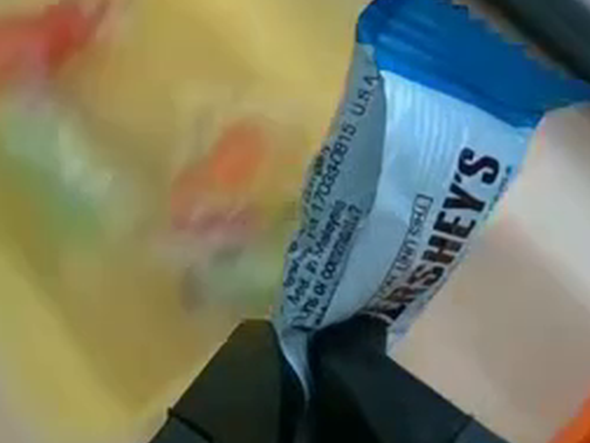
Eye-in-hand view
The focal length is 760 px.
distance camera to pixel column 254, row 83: 265 mm
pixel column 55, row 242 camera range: 240 mm
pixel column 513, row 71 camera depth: 98 mm
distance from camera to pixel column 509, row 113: 98 mm
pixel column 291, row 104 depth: 260 mm
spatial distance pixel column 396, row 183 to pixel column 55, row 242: 173 mm
